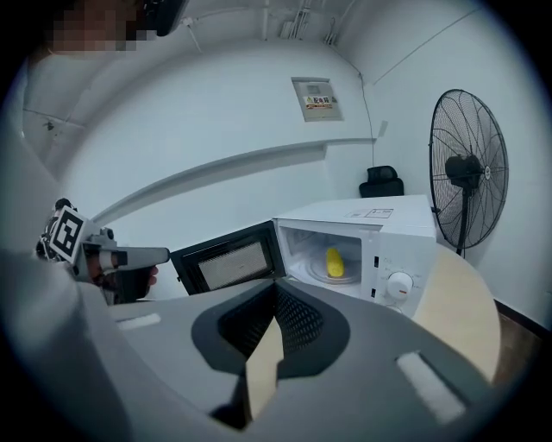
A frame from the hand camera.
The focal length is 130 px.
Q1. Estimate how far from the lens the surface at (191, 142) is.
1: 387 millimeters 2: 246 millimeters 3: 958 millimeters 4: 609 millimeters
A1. 3

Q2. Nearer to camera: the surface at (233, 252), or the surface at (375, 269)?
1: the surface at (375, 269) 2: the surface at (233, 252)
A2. 1

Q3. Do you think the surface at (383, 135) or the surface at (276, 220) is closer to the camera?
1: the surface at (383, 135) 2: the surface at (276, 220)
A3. 2

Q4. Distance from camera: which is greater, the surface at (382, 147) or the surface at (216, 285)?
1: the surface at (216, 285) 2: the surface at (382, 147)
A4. 2

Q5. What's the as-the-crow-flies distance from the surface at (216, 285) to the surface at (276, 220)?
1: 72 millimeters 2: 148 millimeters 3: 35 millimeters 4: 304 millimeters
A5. 4

